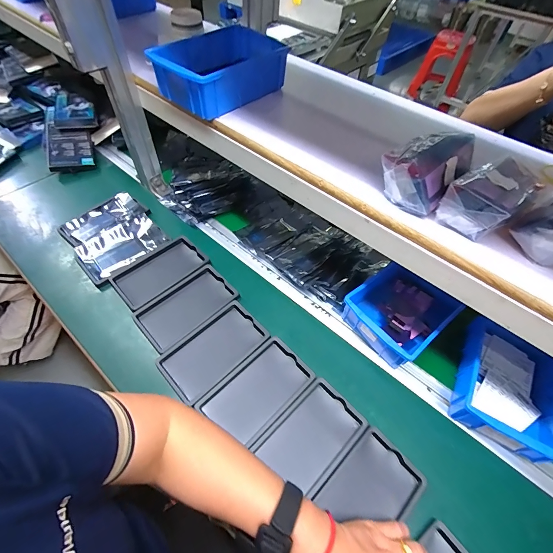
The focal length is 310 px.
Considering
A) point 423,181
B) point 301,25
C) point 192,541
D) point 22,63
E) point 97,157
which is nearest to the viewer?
point 423,181

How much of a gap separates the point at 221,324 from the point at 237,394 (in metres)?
0.115

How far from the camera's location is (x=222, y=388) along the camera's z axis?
0.448m

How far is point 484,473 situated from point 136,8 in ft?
3.802

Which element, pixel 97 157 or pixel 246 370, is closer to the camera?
pixel 246 370

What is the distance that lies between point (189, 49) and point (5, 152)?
581mm

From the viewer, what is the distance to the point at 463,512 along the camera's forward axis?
1.257 feet

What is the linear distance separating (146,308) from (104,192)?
33.3cm

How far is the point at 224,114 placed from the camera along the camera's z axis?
1.557ft

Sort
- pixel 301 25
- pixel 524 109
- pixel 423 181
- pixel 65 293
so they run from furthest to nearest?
pixel 301 25
pixel 524 109
pixel 65 293
pixel 423 181

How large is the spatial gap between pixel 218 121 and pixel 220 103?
2.5 cm

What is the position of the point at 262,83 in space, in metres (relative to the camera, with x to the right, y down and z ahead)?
(-0.022, -0.311, 0.492)

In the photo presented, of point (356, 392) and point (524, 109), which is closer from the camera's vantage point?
point (356, 392)

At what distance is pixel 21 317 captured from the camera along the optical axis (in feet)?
3.304

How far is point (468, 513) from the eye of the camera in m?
0.383

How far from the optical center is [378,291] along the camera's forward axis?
0.562 meters

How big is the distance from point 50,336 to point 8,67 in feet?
2.777

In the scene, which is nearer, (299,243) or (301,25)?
(299,243)

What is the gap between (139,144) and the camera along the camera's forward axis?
66.7 centimetres

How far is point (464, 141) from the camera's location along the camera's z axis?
35.5 centimetres

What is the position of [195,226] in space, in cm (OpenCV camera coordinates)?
(-17.1, -10.5, 64.3)

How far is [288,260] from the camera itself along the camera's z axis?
1.905 feet

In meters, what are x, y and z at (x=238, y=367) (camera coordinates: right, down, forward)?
(-0.057, 0.137, 0.462)
